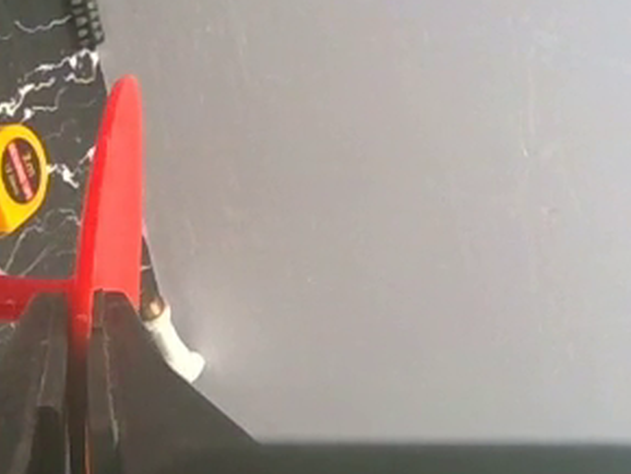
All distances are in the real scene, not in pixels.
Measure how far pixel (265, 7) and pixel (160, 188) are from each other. 16.2 centimeters
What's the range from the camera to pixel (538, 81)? 60.5 centimeters
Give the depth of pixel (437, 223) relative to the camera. 66.2 centimeters
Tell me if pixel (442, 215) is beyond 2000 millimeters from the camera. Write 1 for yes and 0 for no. 0
